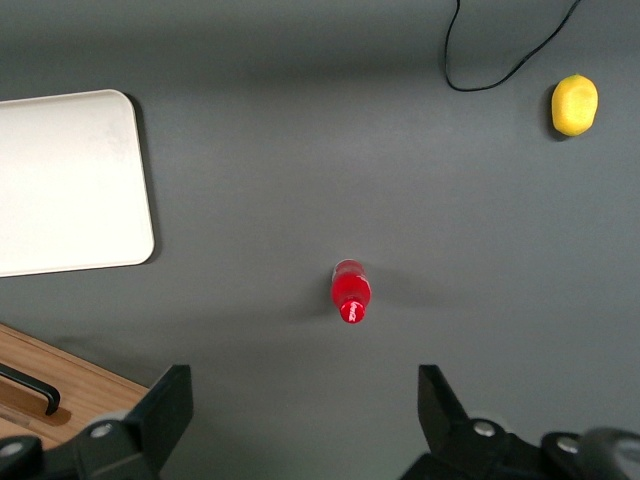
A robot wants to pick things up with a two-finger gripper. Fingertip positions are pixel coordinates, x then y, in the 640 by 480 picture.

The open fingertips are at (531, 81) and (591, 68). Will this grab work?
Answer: No

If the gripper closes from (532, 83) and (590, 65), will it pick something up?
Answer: No

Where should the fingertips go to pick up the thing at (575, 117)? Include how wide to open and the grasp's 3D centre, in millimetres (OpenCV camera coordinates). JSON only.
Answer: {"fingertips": [[536, 99], [598, 90]], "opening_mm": 87, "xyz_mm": [350, -210, 552]}

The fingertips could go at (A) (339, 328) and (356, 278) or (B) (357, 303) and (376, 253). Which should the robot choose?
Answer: A

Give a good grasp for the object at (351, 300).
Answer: [[321, 313], [376, 284]]

